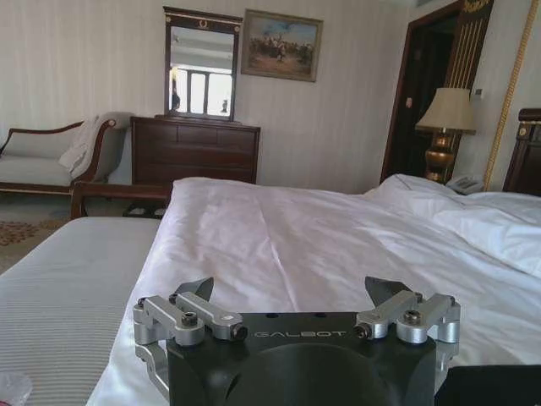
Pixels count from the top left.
Which of the two, the point at [460, 50] or the point at [305, 54], is further from the camera? Reply in plain English.
It's the point at [305, 54].

What's the distance from my viewpoint to the point at [276, 70]? Reply in plain English.
Its depth is about 11.4ft.

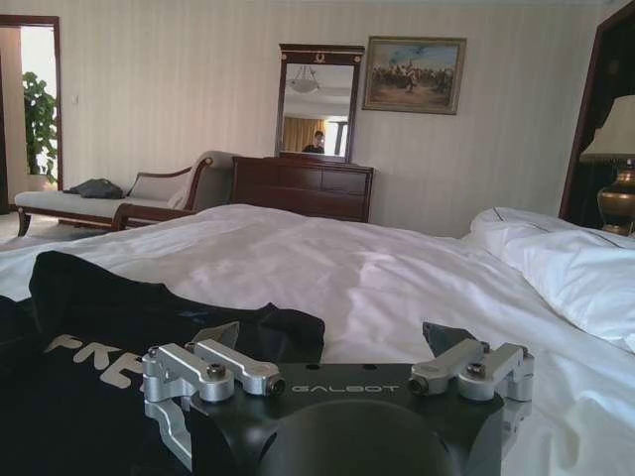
Which of the two, the point at [553, 356] or the point at [109, 159], is further from the camera? Reply in plain English.
It's the point at [109, 159].

What's the distance from my viewpoint to the point at [376, 125]? Reply in plain English.
Its depth is about 11.2ft.

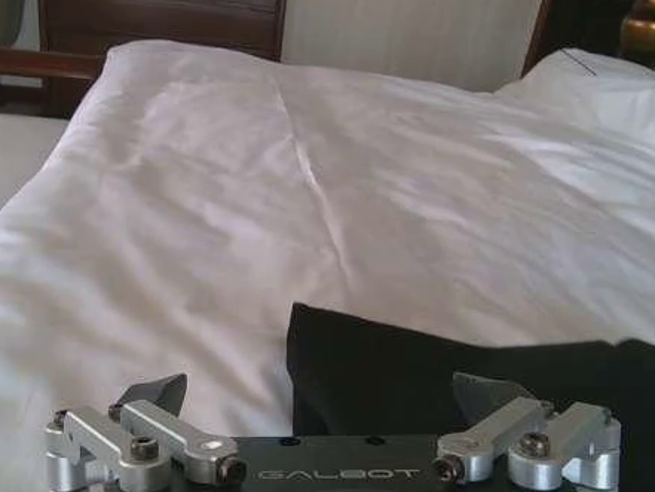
Which of the two, the point at [639, 82] or the point at [517, 42], is further from the camera? Reply in plain English.
It's the point at [517, 42].

What's the distance from my viewpoint to the point at [199, 147]? Reply in plain English.
Its depth is about 2.4ft.

